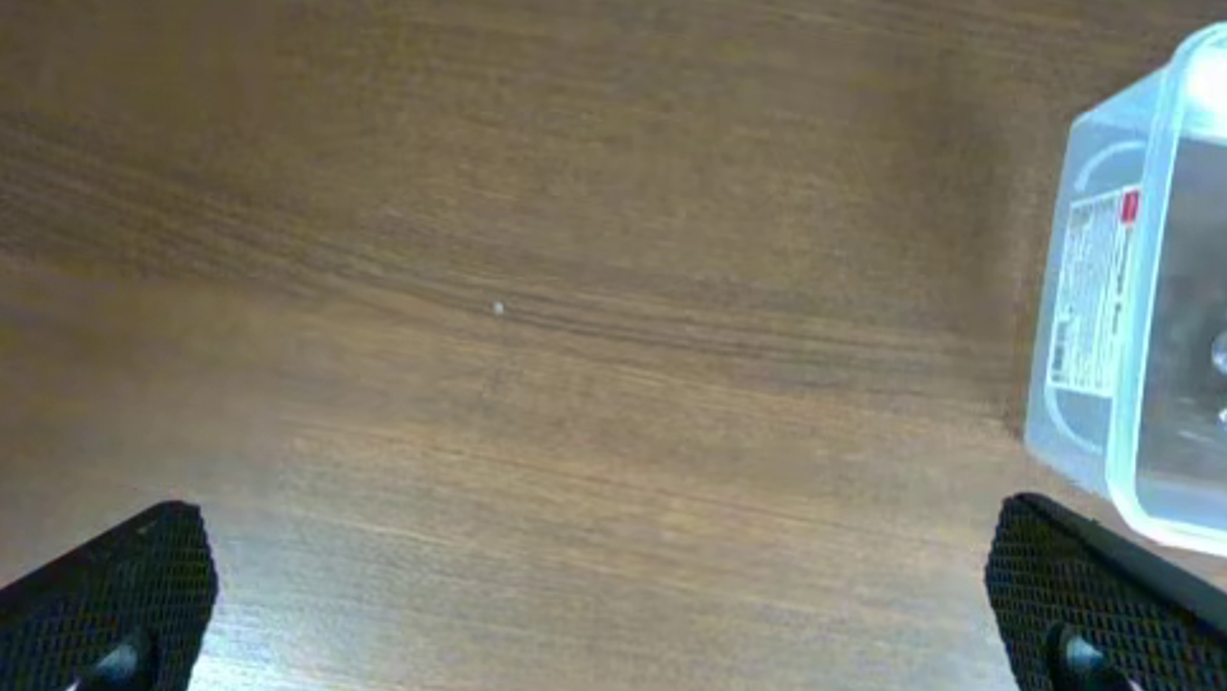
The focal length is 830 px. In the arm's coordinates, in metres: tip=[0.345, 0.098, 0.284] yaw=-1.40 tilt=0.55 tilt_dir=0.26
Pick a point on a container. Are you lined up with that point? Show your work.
Container: pixel (1205, 212)
Going straight down, the gripper lands at: (639, 383)
Error right in the picture ≈ 0.264 m
Error up in the picture ≈ 0.081 m
Picture right, in the arm's axes = (cos(yaw), sin(yaw)) = (cos(-1.40), sin(-1.40)) = (0.170, -0.985)
Picture up, in the arm's axes = (-sin(yaw), cos(yaw)) = (0.985, 0.170)
Move = error right × picture right + error up × picture up = 0.264 × (0.170, -0.985) + 0.081 × (0.985, 0.170) = (0.125, -0.246) m
New position = tip + move = (0.345, 0.098) + (0.125, -0.246) = (0.470, -0.148) m
Length of the move = √(0.125² + (-0.246)²) = 0.276 m
Lined up (within 0.02 m)? 0.276 ≥ 0.02, so no
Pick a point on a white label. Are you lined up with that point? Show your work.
White label: pixel (1098, 245)
Going straight down, the gripper lands at: (639, 383)
Error right in the picture ≈ 0.183 m
Error up in the picture ≈ 0.060 m
Picture right, in the arm's axes = (cos(yaw), sin(yaw)) = (cos(-1.40), sin(-1.40)) = (0.170, -0.985)
Picture up, in the arm's axes = (-sin(yaw), cos(yaw)) = (0.985, 0.170)
Move = error right × picture right + error up × picture up = 0.183 × (0.170, -0.985) + 0.060 × (0.985, 0.170) = (0.090, -0.170) m
New position = tip + move = (0.345, 0.098) + (0.090, -0.170) = (0.435, -0.072) m
Length of the move = √(0.090² + (-0.170)²) = 0.192 m
Lined up (within 0.02 m)? 0.192 ≥ 0.02, so no
